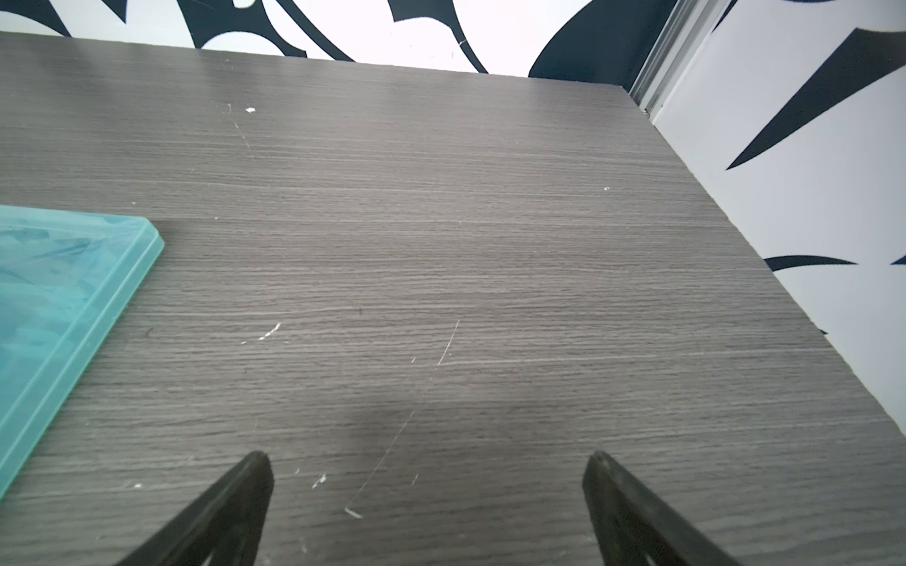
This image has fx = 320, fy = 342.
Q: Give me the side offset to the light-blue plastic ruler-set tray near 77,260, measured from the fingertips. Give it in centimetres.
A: Best guess: 19.8 cm to the left.
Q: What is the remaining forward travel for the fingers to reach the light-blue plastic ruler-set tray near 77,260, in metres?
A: 0.096 m.
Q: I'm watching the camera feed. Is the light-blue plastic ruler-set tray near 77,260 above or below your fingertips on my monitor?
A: In the photo, the light-blue plastic ruler-set tray near 77,260 is above the fingertips.
